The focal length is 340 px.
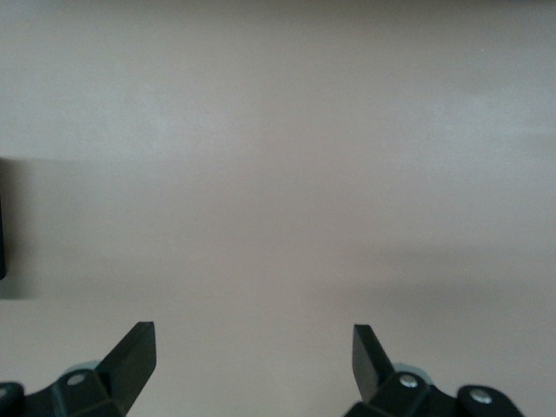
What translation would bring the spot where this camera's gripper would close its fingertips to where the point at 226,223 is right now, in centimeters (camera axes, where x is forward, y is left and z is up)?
(43.1, 8.4, 3.5)

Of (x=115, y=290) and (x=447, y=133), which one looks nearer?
(x=447, y=133)

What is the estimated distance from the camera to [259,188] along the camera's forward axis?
0.587 metres

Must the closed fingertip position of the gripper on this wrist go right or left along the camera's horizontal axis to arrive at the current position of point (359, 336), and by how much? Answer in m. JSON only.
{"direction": "right", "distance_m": 0.043}

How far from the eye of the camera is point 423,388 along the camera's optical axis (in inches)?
3.96

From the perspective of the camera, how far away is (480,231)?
591 mm

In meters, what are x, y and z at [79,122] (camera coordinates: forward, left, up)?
(0.578, 0.348, 0.152)

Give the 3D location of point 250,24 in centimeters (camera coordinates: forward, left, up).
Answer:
(55.7, 4.9, 30.9)

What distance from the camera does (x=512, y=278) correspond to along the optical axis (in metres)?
0.600

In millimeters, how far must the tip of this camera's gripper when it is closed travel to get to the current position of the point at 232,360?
517

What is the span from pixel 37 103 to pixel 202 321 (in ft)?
1.568

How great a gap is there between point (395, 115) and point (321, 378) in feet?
1.622

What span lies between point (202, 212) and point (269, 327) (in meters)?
0.243

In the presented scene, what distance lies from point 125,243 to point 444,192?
1.876ft

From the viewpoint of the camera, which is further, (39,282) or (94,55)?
(39,282)

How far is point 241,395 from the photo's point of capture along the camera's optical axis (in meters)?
0.631

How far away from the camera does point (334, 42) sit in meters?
0.559

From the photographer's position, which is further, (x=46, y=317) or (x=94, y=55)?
(x=46, y=317)

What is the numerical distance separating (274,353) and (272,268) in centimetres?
16.3

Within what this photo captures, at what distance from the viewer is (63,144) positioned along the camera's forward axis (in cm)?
58.3

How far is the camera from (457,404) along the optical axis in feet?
0.323

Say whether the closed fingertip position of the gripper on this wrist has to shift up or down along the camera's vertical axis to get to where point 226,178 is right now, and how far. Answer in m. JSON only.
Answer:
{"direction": "up", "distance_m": 0.114}

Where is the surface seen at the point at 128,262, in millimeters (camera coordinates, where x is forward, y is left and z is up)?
(605, 275, -96)

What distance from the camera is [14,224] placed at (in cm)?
59.9

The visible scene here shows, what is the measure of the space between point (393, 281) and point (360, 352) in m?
0.503
